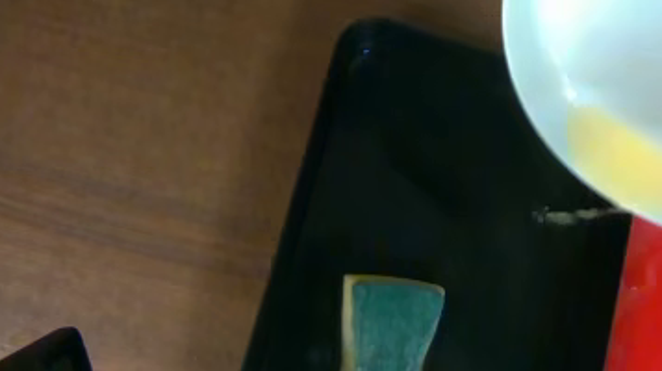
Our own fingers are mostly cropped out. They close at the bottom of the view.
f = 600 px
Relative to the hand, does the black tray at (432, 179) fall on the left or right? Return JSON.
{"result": "right"}

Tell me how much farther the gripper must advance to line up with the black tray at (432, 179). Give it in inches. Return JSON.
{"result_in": 9.8}

